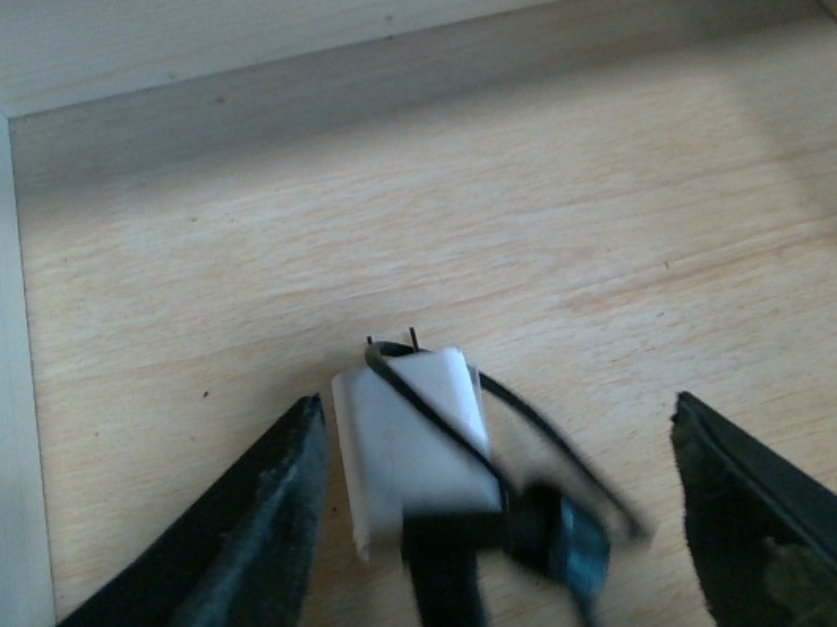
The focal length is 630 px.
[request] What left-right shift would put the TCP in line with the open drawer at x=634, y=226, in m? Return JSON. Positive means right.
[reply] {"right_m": 0.068}
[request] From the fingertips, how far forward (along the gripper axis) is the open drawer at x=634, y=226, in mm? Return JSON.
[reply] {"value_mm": 140}
